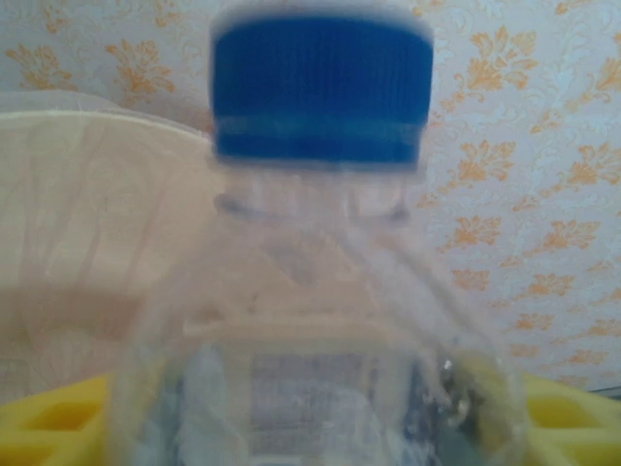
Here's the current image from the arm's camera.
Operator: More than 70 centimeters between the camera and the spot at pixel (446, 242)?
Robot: No
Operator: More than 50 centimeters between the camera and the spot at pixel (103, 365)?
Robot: No
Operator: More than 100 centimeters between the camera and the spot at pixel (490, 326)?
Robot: No
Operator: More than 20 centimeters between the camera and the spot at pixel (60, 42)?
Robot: Yes
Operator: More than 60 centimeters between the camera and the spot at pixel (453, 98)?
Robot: No
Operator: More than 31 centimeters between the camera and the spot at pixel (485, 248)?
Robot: Yes
